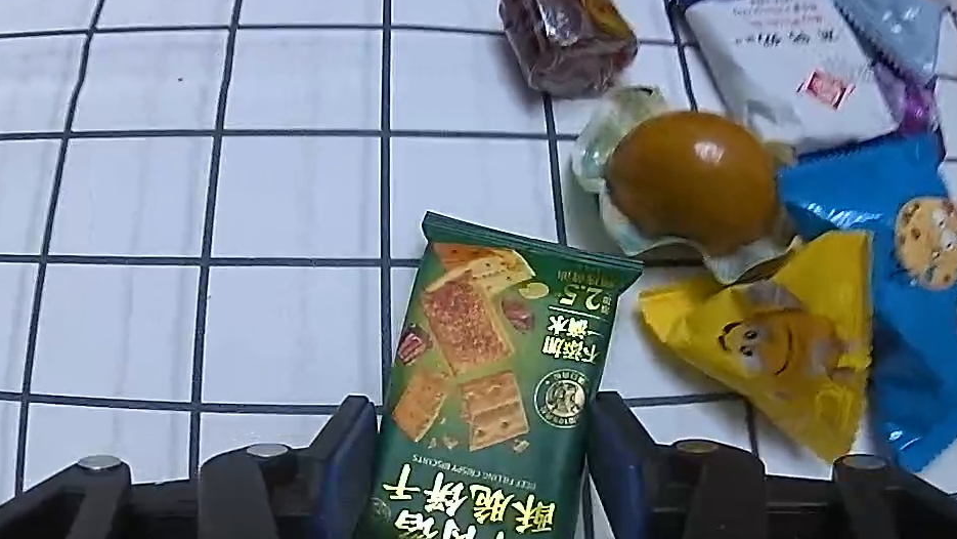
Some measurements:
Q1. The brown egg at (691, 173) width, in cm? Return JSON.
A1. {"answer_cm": 5}

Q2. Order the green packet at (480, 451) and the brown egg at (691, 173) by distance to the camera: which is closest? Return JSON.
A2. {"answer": "green packet"}

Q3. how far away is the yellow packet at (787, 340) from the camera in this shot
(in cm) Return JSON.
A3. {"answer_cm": 17}

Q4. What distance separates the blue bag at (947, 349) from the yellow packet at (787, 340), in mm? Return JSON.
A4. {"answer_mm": 52}

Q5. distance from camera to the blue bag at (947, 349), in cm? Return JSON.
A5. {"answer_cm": 18}

